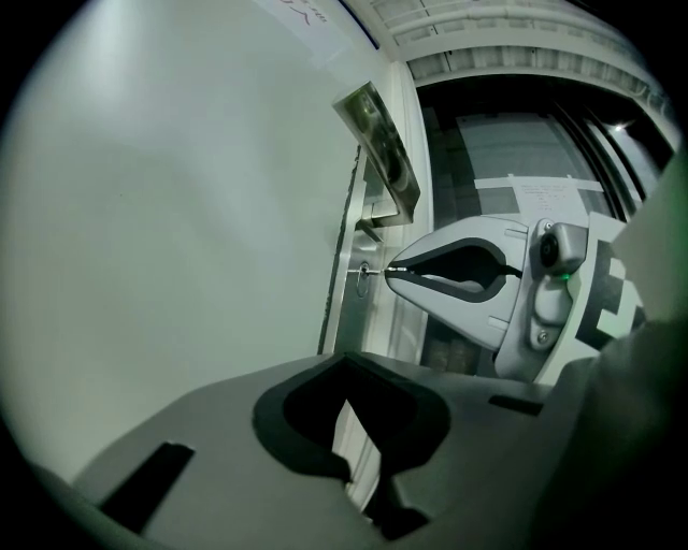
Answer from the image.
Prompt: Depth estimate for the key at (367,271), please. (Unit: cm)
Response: Roughly 17.4 cm from the viewpoint.

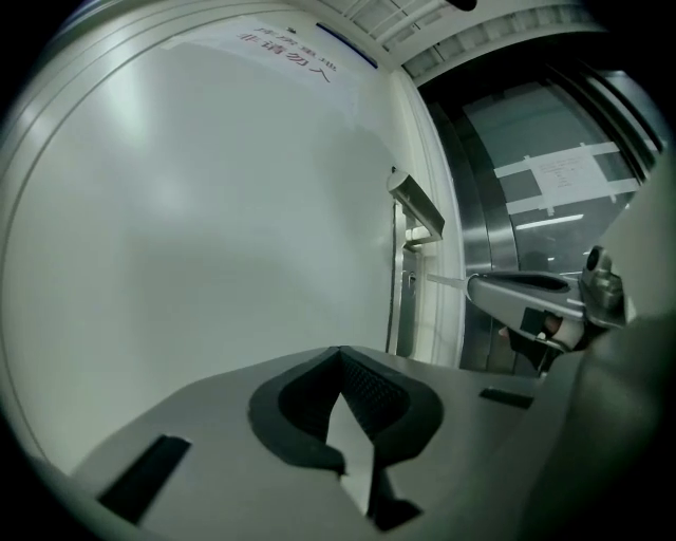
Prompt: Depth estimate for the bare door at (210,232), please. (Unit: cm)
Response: Roughly 9.1 cm from the viewpoint.

